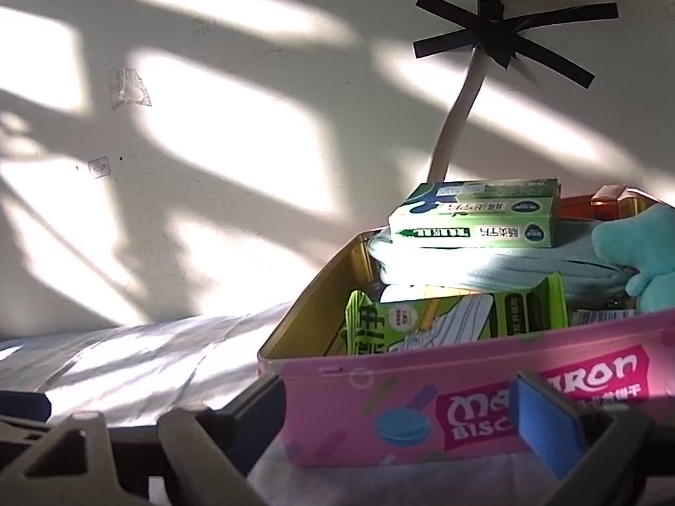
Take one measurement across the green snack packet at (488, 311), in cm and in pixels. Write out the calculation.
True size: about 13.2 cm
Edges: (346, 323), (565, 305)
Size in the image = sqrt((565 - 346)^2 + (323 - 305)^2) = 220 px
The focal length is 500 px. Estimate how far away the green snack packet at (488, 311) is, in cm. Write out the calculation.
Depth = focal length * true size / size in the image = 500 * 13.2 / 220 = 30.0 cm
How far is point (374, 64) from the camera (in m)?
0.51
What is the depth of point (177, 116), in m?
0.53
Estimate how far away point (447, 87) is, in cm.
51.3
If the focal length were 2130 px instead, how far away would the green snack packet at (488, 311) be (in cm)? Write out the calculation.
Depth = focal length * true size / size in the image = 2130 * 13.2 / 220 = 127.8 cm
